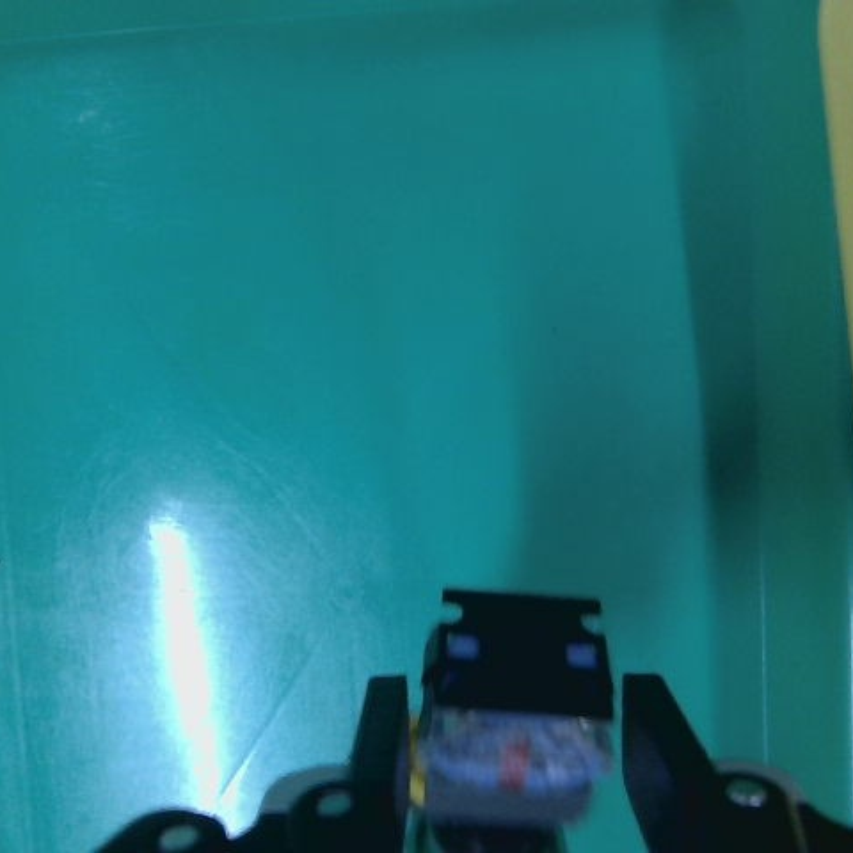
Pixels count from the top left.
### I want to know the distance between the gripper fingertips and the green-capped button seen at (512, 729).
About 3 centimeters

